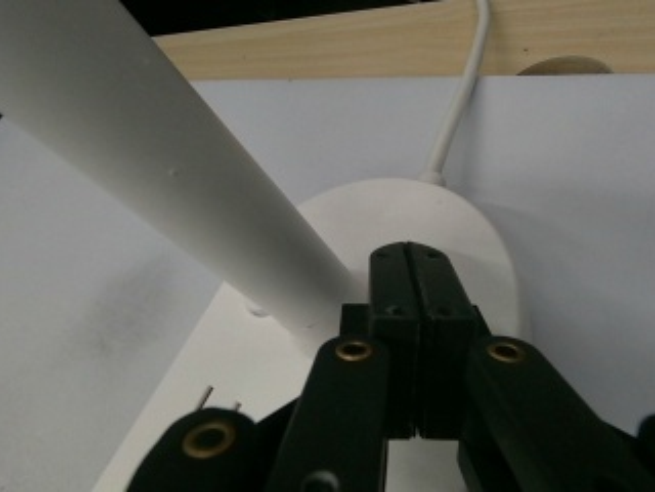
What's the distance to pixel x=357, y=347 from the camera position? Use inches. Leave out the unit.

2.7

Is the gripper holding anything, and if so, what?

Nothing that can be seen; its jaws look closed

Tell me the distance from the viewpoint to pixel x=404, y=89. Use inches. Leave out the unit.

8.5

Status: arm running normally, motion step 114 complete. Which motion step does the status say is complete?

Step 114

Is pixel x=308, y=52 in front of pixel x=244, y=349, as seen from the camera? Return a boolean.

false

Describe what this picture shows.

A black gripper with closed jaws is in front of a white object with a round base, a thick slanting stem and a white cord, on a pale surface with a strip of light wood behind it.

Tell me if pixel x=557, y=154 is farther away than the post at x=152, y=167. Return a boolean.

true

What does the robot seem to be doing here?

Possibly reaching for or pressing the white object's base

